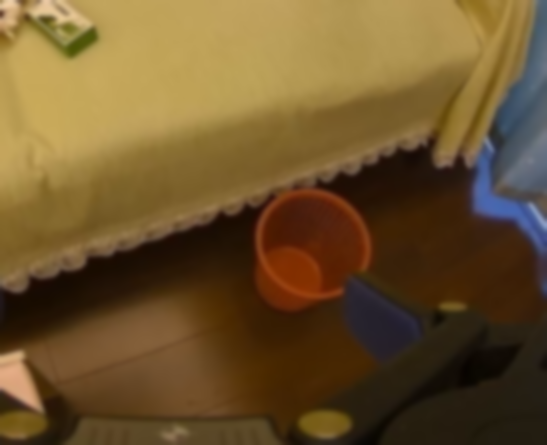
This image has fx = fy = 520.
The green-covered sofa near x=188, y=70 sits 733 mm from the camera.
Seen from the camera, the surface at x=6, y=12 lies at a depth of 678 mm.
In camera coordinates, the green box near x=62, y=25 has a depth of 684 mm.
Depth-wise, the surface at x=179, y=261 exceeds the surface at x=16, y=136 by 401 mm.
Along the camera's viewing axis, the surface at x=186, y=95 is 713 mm out.
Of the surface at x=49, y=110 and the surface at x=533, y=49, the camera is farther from the surface at x=533, y=49.
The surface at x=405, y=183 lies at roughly 1271 mm from the camera.
